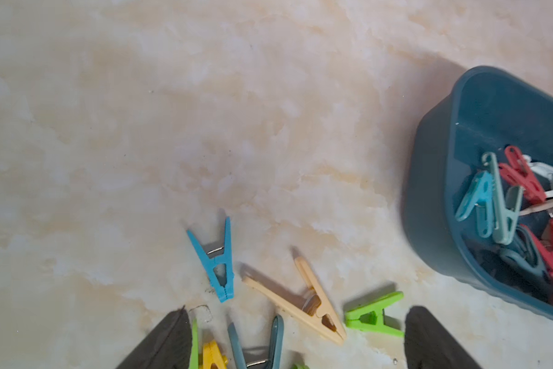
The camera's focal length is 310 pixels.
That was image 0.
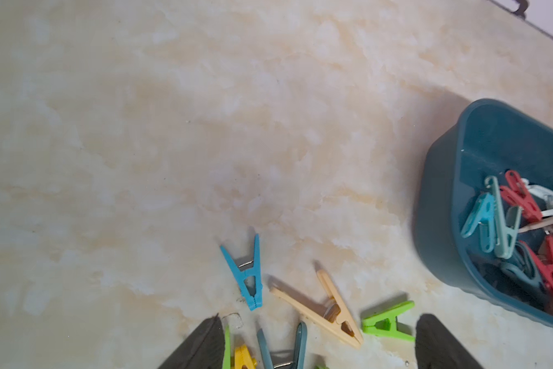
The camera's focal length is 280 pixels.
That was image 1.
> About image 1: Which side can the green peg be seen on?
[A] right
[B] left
A
